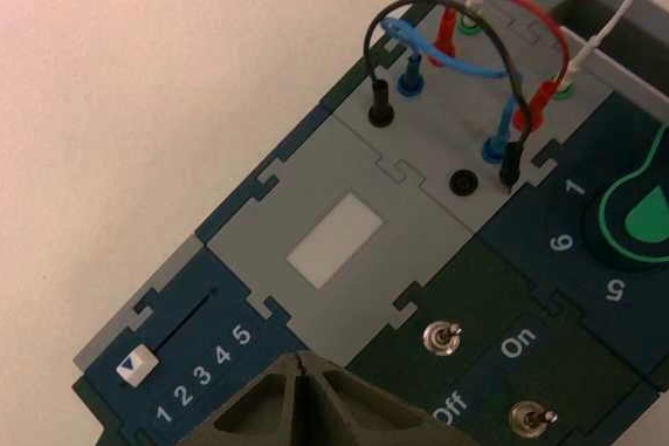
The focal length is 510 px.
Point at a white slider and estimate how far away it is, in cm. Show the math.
Position in the image: (136, 365)
Opposite edges: (123, 380), (152, 351)
Span in pixels = √((152 - 123)² + (380 - 351)²) = 41 px
True span ≈ 2.1 cm
Distance from the camera = focal length · true span / span in pixels = 510 · 2.1 / 41 = 26.1 cm
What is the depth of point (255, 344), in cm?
26.9
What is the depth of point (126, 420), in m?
0.276
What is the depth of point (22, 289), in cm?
39.6
